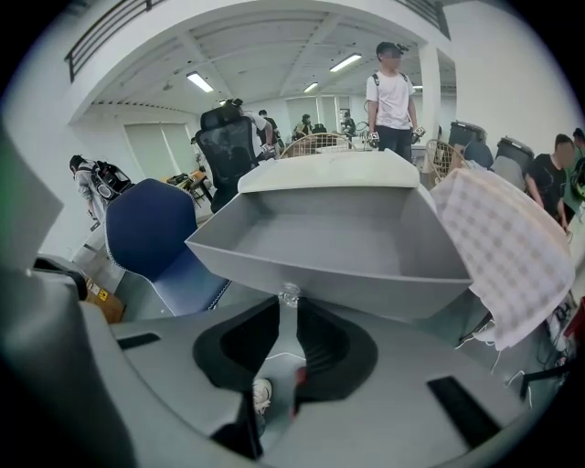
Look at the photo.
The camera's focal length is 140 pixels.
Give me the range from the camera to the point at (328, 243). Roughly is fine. 16 cm
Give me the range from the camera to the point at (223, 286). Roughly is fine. 43 cm
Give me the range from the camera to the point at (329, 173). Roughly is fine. 16 cm
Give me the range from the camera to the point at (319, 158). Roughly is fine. 23 cm
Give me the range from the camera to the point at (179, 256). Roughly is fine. 58 cm
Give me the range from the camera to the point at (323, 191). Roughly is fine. 18 cm
